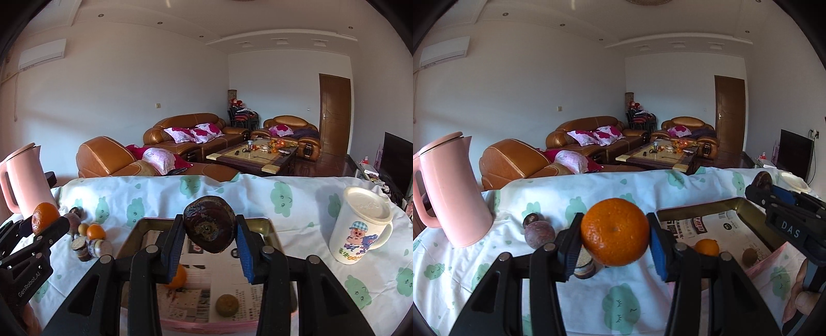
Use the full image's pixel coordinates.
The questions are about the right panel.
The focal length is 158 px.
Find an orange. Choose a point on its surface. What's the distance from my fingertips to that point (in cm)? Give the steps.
Where the fingertips would meet: at (614, 218), depth: about 13.1 cm
Orange: at (614, 231), depth: about 9.0 cm
Ahead = object depth - fingertip depth = 9.0 - 13.1 = -4.1 cm
Right of the fingertips: about 0.0 cm
Down from the fingertips: about -0.2 cm
Distance = sqrt(ahead^2 + right^2 + down^2) = sqrt((-4.1)^2 + 0.0^2 + (-0.2)^2) = 4.1 cm
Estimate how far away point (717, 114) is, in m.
3.34
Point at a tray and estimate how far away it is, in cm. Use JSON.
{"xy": [697, 208], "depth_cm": 24.5}
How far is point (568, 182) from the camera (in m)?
0.32
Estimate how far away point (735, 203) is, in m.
0.25
